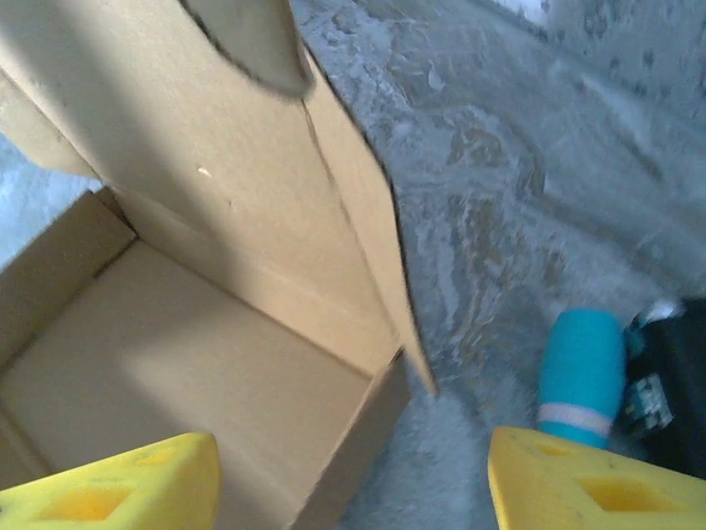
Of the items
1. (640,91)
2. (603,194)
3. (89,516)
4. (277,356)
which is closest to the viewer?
(89,516)

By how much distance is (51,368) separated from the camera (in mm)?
333

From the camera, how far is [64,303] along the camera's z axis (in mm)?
358

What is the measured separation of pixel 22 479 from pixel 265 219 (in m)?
0.224

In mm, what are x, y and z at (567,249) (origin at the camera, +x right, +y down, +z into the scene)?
(156, -11, 343)

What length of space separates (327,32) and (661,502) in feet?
1.758

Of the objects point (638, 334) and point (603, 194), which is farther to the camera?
point (603, 194)

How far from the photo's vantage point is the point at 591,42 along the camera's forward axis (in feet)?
1.468

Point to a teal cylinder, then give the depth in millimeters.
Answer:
(580, 370), 258 millimeters

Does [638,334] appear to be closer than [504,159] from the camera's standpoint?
Yes

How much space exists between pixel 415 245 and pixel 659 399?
0.604ft

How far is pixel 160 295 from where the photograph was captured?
351mm

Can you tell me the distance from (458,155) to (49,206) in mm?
371

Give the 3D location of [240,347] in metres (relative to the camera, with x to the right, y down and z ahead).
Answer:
(-0.076, 0.056, 0.316)

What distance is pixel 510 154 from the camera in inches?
15.56

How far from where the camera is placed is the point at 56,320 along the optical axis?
0.355 meters

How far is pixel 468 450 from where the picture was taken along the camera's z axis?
28.2 cm

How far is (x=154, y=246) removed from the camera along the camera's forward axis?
375 mm
